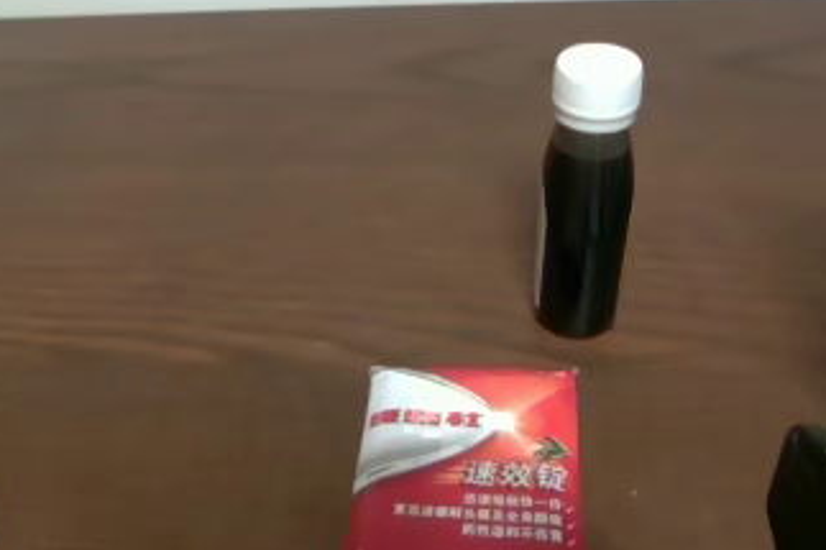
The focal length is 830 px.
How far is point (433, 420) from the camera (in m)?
0.26
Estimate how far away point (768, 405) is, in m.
0.30
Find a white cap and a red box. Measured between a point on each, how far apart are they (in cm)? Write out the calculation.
White cap: at (599, 83), depth ≈ 27.8 cm
Red box: at (466, 500), depth ≈ 23.3 cm
Difference across the image ≈ 13.2 cm
Depth difference = 27.8 − 23.3 = 4.5 cm
Total distance = √(difference across the image² + depth difference²) = √(13.2² + 4.5²) = 13.9 cm
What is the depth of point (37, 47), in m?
0.61
